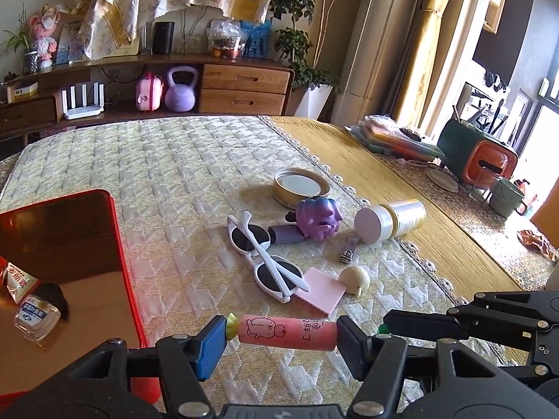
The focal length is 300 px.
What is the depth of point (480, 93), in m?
1.554
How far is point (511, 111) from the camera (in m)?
1.788
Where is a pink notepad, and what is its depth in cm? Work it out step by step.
Position in the image: (325, 293)
Opposite edges: (305, 281), (339, 301)
Span in the image = √((339 − 305)² + (301 − 281)²) = 39 px
Actual span ≈ 3.6 cm
Distance from the camera = focal length × actual span / span in the image = 300 × 3.6 / 39 = 27.7 cm
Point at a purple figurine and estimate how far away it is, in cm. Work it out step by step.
Position in the image: (319, 216)
Opposite edges: (309, 198), (327, 238)
Span in the image = √((327 − 309)² + (238 − 198)²) = 44 px
Actual span ≈ 4.7 cm
Distance from the camera = focal length × actual span / span in the image = 300 × 4.7 / 44 = 32.0 cm
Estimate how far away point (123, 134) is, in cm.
45.2
